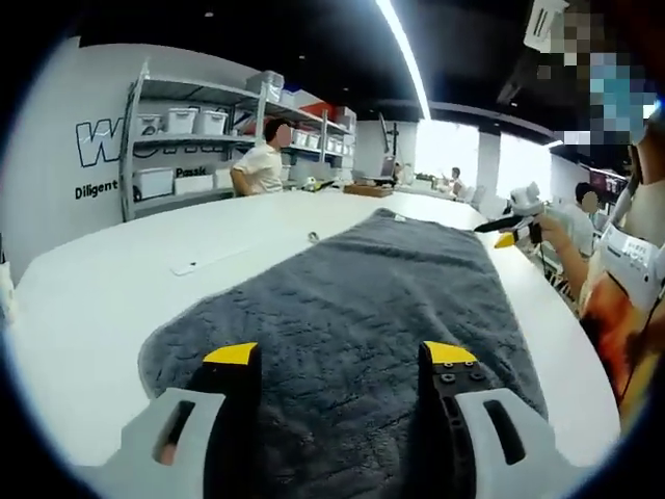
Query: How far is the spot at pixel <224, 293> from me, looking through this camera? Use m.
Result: Around 0.216m
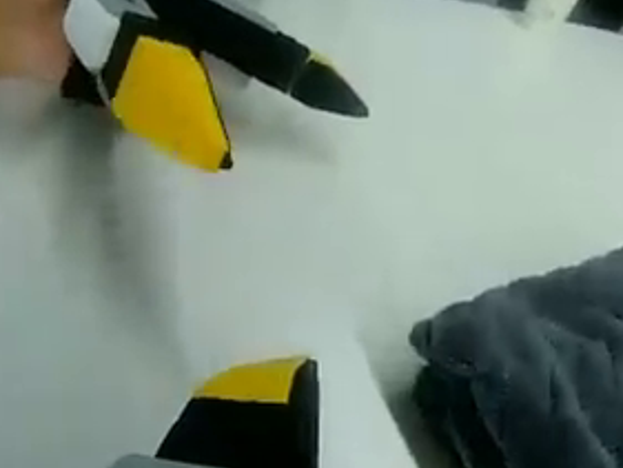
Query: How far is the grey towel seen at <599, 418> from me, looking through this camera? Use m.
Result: Around 0.133m
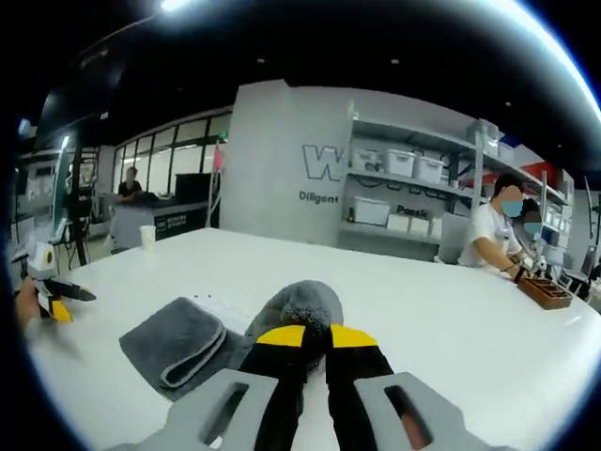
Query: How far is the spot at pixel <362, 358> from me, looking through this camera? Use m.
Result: Around 0.074m
